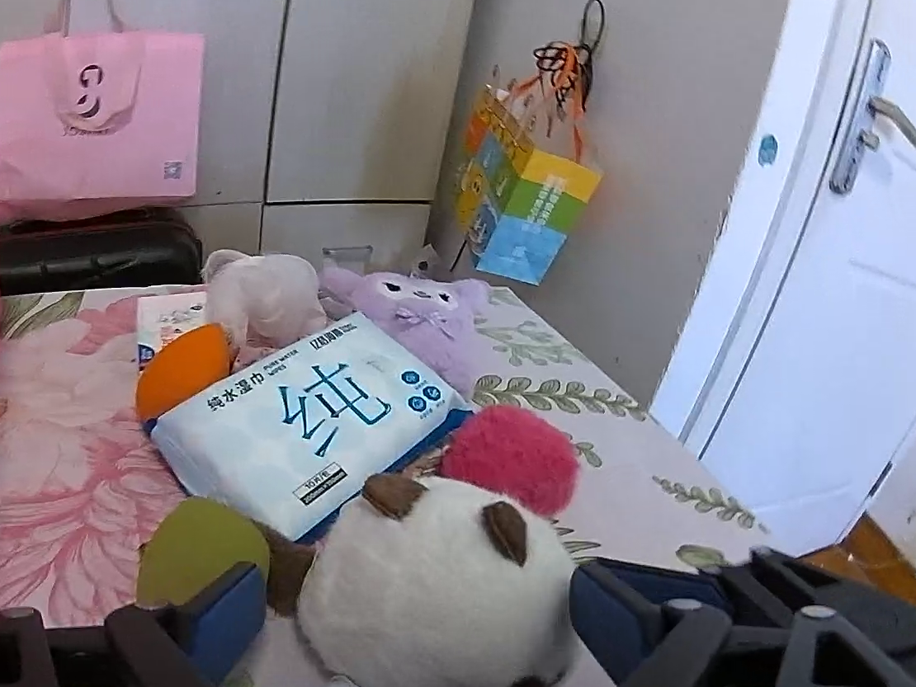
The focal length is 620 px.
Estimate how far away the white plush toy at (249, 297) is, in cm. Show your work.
Physical size ~ 6.0 cm
Edges: (207, 318), (313, 268)
Size in pixels = sqrt((313 - 207)**2 + (318 - 268)**2) = 117 px
Depth = focal length * physical size / size in pixels = 620 * 6.0 / 117 = 31.8 cm
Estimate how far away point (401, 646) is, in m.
0.153
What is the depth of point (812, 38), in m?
0.461
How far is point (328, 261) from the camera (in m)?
1.126
